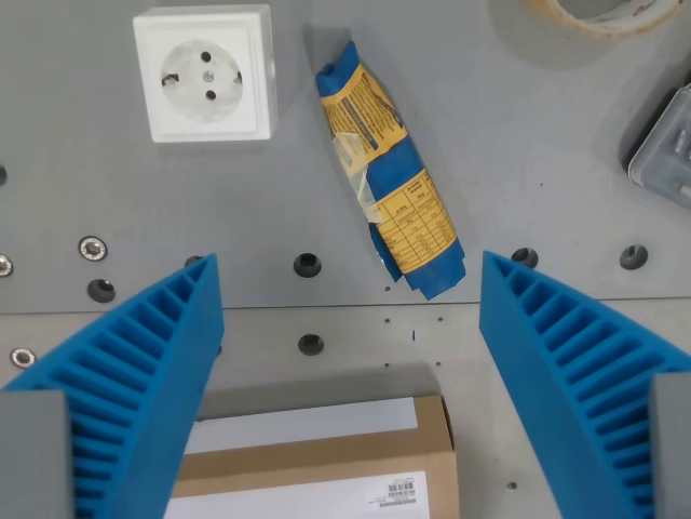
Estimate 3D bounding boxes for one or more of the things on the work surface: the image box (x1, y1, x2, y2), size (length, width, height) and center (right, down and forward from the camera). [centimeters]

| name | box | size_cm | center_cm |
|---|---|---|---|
| white power socket | [134, 4, 277, 143] | [6.5, 6.3, 4.9] | [-7.0, -10.0, 34.7] |
| blue wrapped package | [316, 41, 465, 300] | [15.0, 4.6, 3.2] | [2.5, -4.7, 38.3] |

